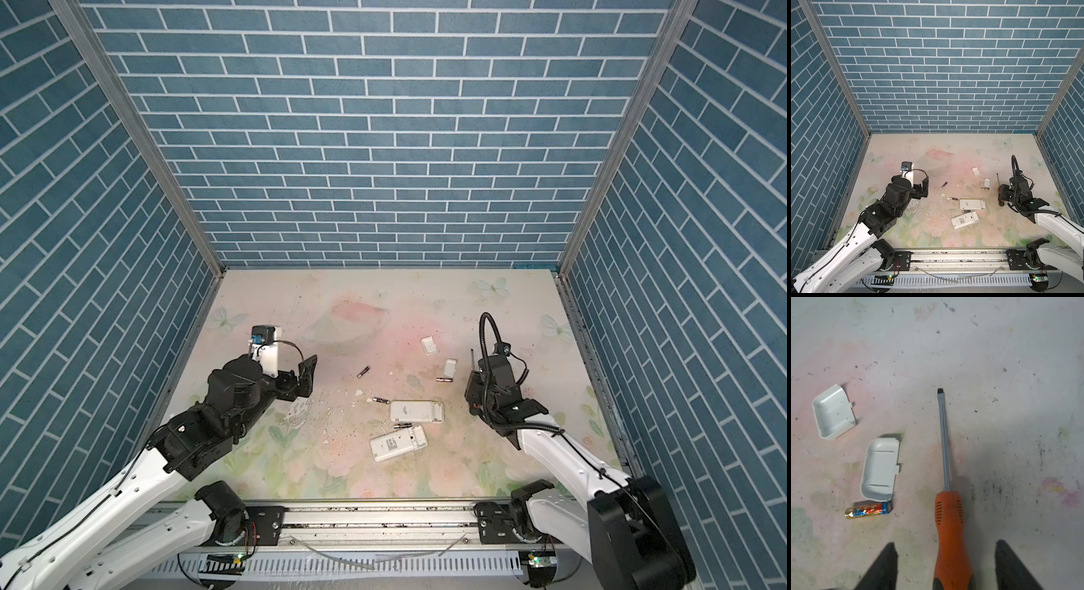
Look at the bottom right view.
Q: What about the screwdriver at pixel (x=950, y=517), within 2.5 cm of the jaw tips? Reply YES or NO.
A: NO
